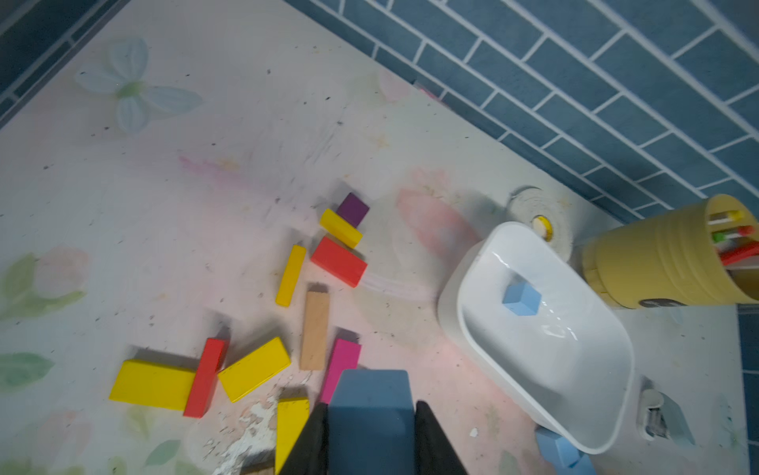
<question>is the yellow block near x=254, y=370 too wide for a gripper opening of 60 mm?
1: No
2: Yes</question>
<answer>1</answer>
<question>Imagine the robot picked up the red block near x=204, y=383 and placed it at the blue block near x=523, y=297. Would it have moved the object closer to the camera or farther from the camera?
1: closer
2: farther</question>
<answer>2</answer>
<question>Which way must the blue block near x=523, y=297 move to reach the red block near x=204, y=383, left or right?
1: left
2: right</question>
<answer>1</answer>
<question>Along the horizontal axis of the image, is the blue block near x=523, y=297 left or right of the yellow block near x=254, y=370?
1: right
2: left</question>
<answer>1</answer>
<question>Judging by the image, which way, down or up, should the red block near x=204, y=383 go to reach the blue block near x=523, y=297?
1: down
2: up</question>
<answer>2</answer>
